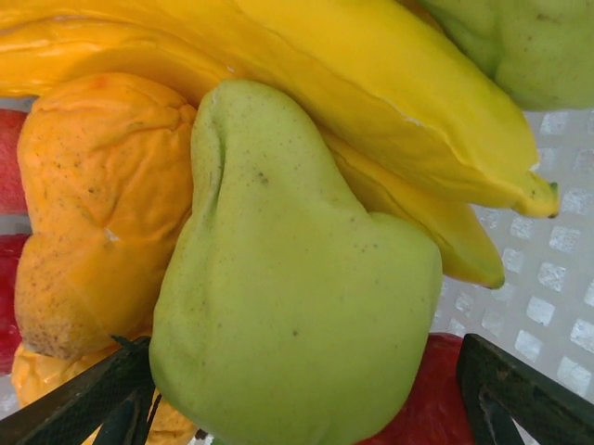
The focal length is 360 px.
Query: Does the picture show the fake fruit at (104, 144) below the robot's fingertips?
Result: no
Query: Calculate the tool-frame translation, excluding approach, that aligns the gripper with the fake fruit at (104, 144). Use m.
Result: left by 0.053, up by 0.050
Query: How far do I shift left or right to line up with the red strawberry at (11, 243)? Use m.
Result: left by 0.110
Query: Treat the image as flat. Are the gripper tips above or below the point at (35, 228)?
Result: below
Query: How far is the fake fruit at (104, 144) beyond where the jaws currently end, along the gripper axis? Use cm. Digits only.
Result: 2.1
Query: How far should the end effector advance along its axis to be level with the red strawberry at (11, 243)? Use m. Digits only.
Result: 0.045
